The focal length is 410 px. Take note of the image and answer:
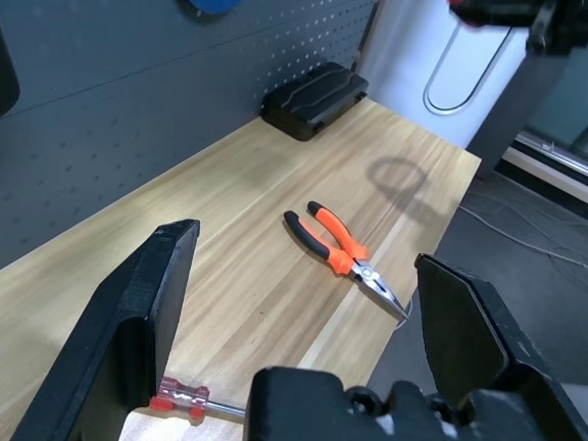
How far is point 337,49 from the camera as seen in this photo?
0.676 meters

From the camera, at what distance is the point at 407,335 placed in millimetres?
1077

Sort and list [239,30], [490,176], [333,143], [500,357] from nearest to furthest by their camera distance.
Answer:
[500,357] → [239,30] → [333,143] → [490,176]

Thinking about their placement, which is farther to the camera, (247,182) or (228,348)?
(247,182)

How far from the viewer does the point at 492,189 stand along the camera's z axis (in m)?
1.764

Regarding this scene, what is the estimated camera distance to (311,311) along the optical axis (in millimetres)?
367

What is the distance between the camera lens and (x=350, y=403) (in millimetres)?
62

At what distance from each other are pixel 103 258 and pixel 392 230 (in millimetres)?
307

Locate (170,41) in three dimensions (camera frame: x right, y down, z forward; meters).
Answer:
(-0.105, -0.152, 0.343)

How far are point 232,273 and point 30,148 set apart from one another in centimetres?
19.0

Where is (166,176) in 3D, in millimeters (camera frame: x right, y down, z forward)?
(-138, -48, 435)

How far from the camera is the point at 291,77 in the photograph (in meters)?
0.582

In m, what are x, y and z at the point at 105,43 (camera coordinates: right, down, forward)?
(-0.136, -0.128, 0.290)

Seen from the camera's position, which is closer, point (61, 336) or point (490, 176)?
point (61, 336)

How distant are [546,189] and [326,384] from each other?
7.016 ft

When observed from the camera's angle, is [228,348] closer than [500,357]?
No

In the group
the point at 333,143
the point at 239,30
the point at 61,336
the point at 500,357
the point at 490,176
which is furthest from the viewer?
the point at 490,176

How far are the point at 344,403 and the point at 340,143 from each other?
0.536m

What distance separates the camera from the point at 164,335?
3.57 inches

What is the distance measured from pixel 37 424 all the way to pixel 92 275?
12.61 inches

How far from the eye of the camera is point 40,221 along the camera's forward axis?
0.320m

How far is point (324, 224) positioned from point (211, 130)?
0.168 meters

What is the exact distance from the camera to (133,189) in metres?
0.402
